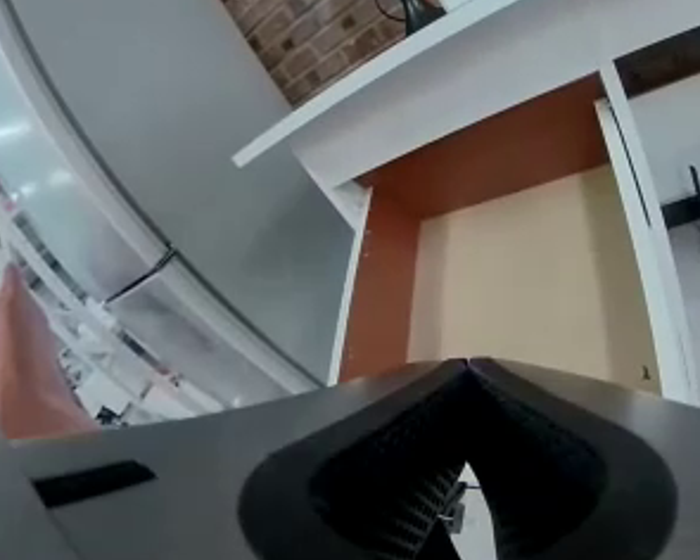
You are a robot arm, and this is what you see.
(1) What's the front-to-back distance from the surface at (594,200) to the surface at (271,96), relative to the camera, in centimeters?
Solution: 56.0
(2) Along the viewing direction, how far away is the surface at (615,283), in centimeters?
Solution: 25.6
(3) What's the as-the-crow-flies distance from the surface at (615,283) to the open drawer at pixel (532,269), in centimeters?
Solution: 8.6
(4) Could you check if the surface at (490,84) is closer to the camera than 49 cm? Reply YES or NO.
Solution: YES
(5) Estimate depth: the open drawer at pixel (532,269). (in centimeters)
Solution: 32.6
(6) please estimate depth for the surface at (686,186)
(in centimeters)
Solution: 56.7
